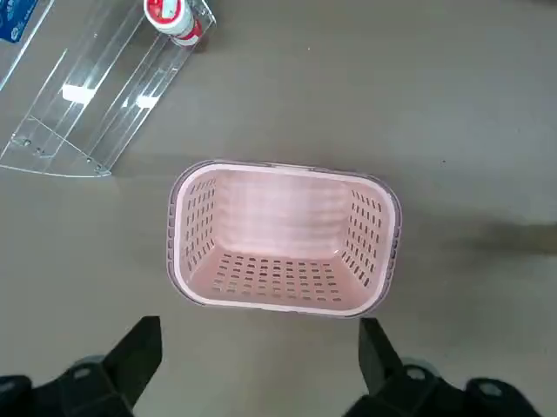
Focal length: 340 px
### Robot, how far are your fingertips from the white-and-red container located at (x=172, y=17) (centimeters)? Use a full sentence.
The separation between the fingertips and the white-and-red container located at (x=172, y=17) measures 42.6cm.

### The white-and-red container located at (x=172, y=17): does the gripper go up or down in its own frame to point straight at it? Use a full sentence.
To aim directly at the white-and-red container located at (x=172, y=17), the end effector must shift, in its own frame, up.

